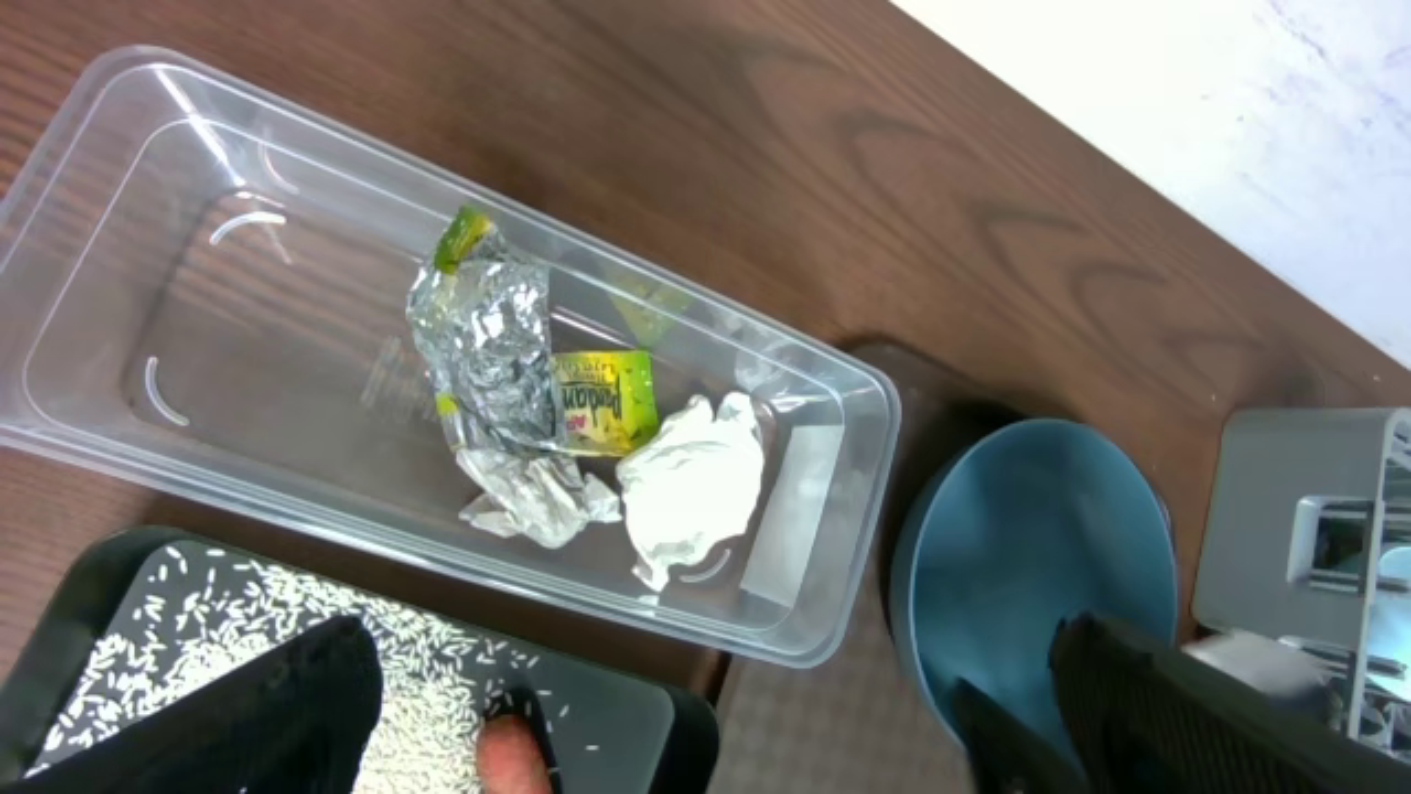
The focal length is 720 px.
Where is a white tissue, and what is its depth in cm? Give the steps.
Pixel: (688, 477)
Edges: (627, 527), (760, 436)
Span in pixels = sqrt((760 - 627)^2 + (527 - 436)^2) = 161 px
Physical span: about 8.6 cm
Distance from the camera = focal length * physical span / span in pixels = 720 * 8.6 / 161 = 38.5 cm
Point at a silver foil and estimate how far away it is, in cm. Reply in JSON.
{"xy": [477, 307], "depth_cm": 27.3}
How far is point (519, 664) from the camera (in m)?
0.343
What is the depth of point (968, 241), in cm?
47.4
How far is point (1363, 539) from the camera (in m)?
0.453
